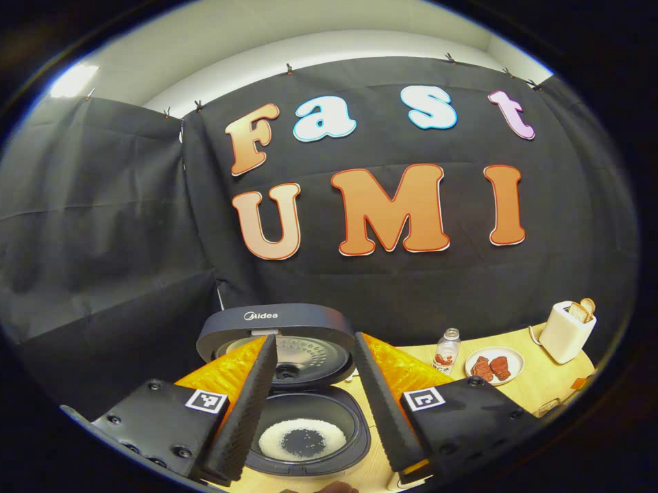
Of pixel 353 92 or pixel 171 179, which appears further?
pixel 171 179

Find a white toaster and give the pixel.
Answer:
[567,331]

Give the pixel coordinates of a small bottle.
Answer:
[447,349]

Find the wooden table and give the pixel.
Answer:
[529, 394]

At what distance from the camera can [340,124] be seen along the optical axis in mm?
693

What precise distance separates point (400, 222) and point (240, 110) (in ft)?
3.250

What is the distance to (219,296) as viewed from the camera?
3.412ft

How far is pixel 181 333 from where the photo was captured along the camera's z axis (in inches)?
28.02

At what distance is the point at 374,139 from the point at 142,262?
997 mm

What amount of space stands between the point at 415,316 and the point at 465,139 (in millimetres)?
699

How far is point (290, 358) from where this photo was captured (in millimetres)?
294

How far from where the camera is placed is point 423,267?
64.4 centimetres

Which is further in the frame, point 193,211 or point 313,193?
point 193,211

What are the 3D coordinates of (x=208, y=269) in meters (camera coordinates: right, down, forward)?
(-0.616, 0.133, 0.991)

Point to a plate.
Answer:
(513, 360)

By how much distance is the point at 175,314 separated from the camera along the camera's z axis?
709 millimetres

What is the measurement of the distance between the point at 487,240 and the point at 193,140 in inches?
58.10

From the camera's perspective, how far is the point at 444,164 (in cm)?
58.8

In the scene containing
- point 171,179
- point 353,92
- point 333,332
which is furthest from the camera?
point 171,179

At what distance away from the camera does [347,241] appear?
28.94 inches

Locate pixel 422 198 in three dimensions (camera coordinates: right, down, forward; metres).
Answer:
(0.291, -0.166, 0.620)

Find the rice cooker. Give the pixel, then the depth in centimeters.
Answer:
(292,383), 32.7 centimeters
